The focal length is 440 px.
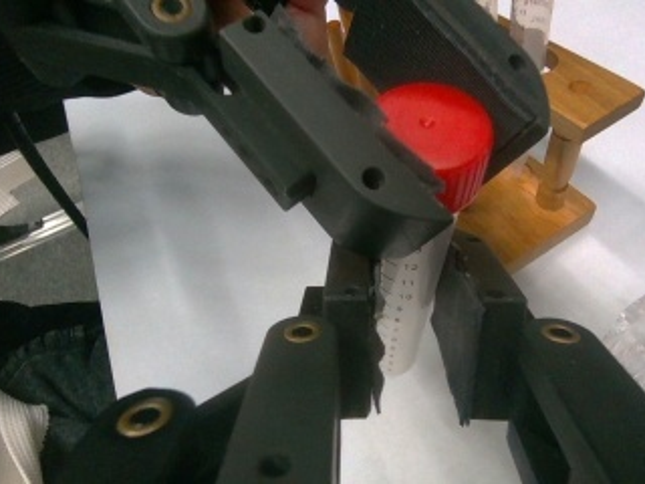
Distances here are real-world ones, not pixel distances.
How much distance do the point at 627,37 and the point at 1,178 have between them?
5.516ft

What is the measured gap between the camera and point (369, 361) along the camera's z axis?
0.259 ft

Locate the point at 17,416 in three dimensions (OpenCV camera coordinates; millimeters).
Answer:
(-186, 107, 285)

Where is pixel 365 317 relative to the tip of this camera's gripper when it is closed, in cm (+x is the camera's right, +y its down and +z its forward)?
(-1.1, 0.7, -3.5)

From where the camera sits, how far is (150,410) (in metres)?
0.063

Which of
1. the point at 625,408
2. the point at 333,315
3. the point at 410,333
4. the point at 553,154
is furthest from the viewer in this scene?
the point at 553,154

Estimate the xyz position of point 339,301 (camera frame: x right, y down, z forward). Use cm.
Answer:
(0.3, 1.0, 7.6)

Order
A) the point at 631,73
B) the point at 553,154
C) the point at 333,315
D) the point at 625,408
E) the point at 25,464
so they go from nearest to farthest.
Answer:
the point at 625,408 → the point at 333,315 → the point at 553,154 → the point at 25,464 → the point at 631,73

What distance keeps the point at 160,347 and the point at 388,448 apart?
0.131 m

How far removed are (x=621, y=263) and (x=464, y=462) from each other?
0.428 ft

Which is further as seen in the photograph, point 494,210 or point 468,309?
point 494,210

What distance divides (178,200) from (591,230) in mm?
259

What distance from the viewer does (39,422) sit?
291 millimetres

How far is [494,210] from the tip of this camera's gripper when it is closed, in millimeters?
142

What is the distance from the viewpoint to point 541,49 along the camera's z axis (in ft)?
0.604

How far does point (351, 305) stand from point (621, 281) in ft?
0.646

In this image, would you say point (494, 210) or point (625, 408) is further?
point (494, 210)

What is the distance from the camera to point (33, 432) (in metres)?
0.283

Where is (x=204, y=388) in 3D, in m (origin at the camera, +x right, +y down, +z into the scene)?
(-0.058, 0.072, 0.222)

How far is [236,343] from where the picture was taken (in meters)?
0.233

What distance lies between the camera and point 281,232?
0.895 feet

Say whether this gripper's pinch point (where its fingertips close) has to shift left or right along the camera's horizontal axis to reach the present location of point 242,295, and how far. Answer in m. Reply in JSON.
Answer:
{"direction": "left", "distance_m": 0.063}

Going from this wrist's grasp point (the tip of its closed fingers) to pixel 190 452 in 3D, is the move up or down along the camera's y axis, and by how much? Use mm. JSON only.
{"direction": "down", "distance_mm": 22}

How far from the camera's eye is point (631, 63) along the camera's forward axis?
297mm

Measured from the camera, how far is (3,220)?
1.413 m

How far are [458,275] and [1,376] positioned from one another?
0.359 metres

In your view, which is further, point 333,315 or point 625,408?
point 333,315
